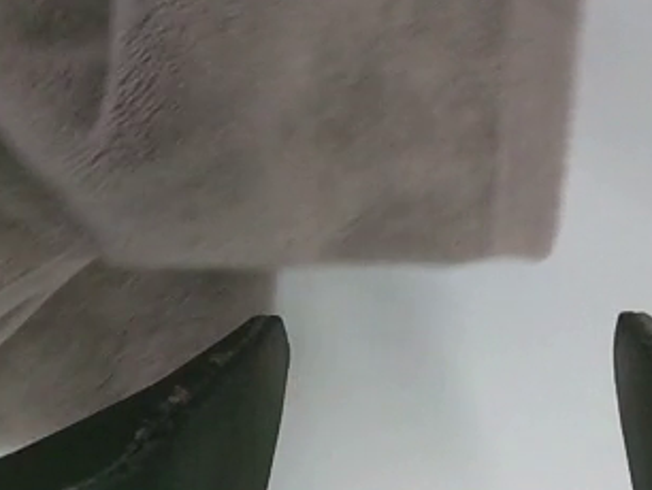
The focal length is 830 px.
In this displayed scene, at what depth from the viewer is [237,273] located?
0.251 metres

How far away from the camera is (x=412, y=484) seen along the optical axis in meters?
0.261

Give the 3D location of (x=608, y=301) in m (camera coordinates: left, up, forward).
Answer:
(-0.097, -0.019, 0.273)

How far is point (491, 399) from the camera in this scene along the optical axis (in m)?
0.266

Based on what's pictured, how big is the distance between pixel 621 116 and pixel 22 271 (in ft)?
0.640

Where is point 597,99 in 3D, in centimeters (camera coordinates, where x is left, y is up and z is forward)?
(-9.5, 5.2, 27.9)

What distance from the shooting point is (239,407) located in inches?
4.89

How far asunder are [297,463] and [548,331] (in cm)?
9.1

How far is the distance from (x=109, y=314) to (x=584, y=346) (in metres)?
0.150

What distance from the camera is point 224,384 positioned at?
11.6 centimetres

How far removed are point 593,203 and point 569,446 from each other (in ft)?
0.271

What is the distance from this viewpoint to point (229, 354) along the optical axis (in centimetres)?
12.4

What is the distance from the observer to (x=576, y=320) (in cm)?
27.1

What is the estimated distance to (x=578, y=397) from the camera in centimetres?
27.0

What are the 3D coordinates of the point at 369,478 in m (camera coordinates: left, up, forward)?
(-0.014, -0.072, 0.260)

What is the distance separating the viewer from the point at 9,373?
0.790 feet
